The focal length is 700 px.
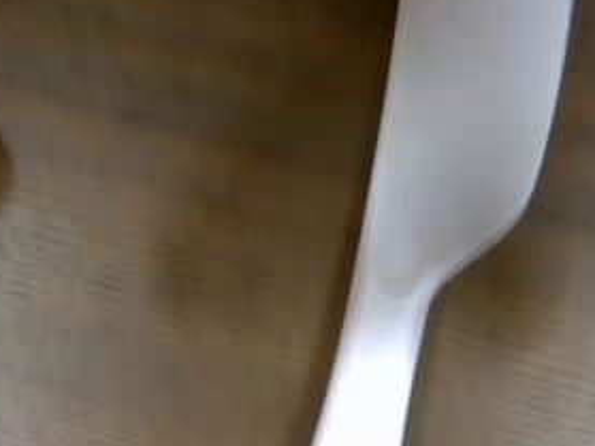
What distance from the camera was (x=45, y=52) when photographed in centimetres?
10.2

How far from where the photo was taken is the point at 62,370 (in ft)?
0.40

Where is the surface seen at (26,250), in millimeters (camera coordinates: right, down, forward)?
(-45, 5, 114)

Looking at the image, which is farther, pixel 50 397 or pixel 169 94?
pixel 50 397

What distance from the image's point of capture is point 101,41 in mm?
101

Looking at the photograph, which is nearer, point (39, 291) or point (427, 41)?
point (427, 41)

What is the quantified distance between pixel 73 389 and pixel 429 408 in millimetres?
64

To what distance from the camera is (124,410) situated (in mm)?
124

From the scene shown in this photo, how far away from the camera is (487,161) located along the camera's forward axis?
9.9 cm

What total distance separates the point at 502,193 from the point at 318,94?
30 mm

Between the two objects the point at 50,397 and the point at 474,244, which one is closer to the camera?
the point at 474,244

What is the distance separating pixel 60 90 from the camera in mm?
104

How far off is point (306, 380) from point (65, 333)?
4.3 centimetres

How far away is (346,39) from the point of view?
0.318 feet

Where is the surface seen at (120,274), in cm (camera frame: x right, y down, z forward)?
(-2.9, 0.9, 11.4)

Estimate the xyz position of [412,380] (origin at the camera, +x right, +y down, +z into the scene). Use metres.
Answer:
(0.019, 0.026, 0.115)

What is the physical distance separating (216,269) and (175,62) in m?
0.03

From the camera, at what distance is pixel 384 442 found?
0.12m

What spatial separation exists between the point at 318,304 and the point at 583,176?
0.143 ft

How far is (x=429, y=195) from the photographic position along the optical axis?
102 millimetres

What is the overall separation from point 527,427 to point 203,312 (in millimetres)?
58
